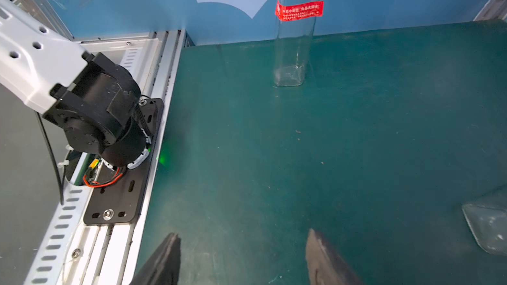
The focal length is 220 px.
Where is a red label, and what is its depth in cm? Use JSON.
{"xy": [299, 10], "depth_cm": 30.1}
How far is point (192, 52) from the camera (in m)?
0.493
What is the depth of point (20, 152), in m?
0.367
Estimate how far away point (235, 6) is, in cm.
49.0
